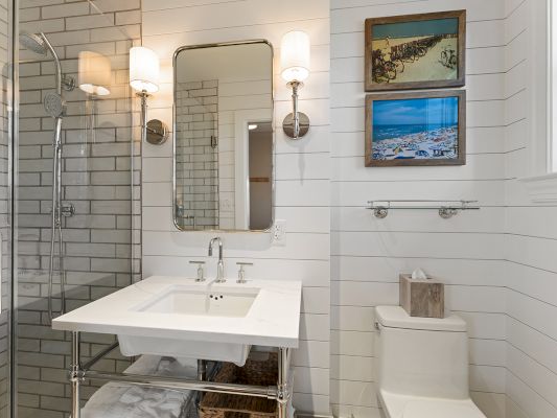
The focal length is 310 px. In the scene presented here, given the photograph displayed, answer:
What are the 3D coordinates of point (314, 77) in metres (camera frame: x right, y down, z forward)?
(0.18, -0.69, 1.62)

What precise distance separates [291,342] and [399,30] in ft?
5.47

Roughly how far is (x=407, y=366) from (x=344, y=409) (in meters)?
0.52

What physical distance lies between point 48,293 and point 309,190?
50.7 inches

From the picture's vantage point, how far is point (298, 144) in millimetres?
1639

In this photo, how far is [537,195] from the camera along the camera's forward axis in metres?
1.38

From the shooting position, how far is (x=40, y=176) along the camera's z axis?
127 cm

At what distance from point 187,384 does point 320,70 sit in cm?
157

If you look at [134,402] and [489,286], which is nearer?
[134,402]

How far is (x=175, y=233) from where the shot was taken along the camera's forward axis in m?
1.76

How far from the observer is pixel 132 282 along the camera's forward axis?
1.82m

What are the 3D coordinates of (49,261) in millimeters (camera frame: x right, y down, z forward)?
(-995, 229, 1327)

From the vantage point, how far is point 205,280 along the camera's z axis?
1653mm

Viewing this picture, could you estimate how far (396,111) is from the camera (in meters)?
1.68

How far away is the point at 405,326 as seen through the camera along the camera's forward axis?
4.90 feet

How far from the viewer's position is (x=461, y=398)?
1435 millimetres

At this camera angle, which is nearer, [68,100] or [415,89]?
[68,100]

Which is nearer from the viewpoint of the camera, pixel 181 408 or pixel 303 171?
pixel 181 408

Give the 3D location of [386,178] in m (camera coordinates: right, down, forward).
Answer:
(0.59, -0.17, 1.71)

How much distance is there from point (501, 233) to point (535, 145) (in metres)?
0.47

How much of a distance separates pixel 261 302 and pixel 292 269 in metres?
0.36
